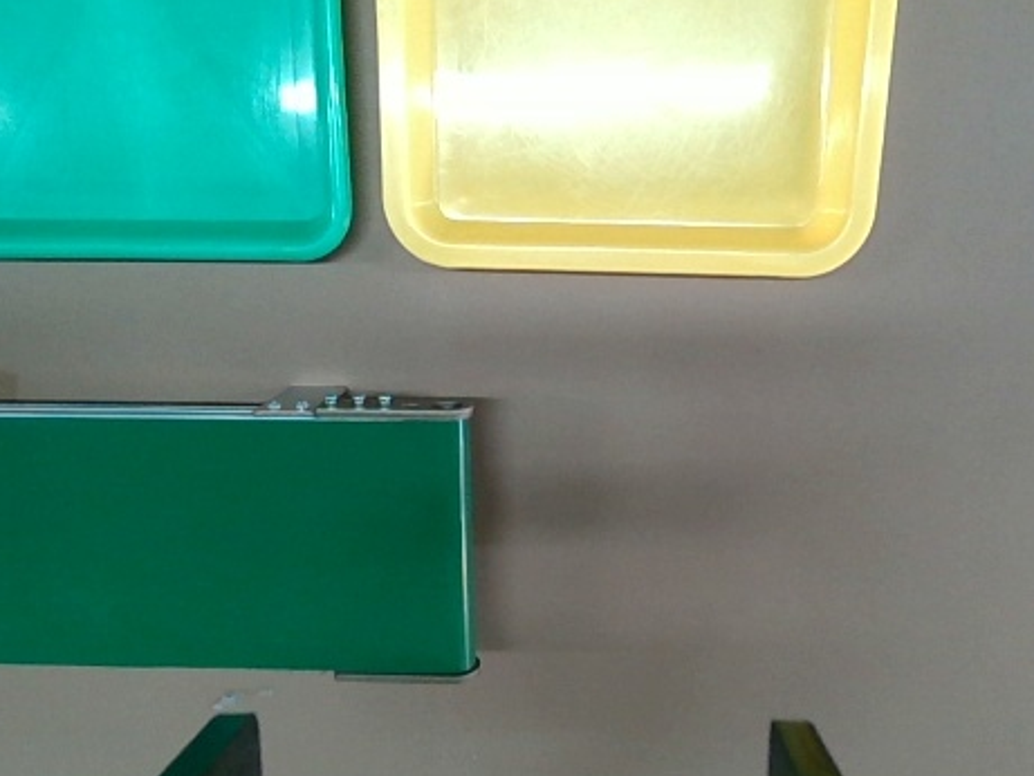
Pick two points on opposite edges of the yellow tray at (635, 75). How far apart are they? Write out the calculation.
Physical size ≈ 26.4 cm
Edges: (382, 80), (887, 80)
Apparent size = 887 - 382 = 505 px
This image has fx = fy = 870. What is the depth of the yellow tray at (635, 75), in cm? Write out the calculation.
Depth = focal length · physical size / apparent size = 870 · 26.4 / 505 = 45.5 cm
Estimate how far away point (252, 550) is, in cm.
47.8
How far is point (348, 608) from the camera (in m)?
0.487
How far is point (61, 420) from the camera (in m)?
0.461
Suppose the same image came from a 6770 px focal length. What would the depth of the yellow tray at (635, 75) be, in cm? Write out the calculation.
Depth = focal length · physical size / apparent size = 6770 · 26.4 / 505 = 353.9 cm
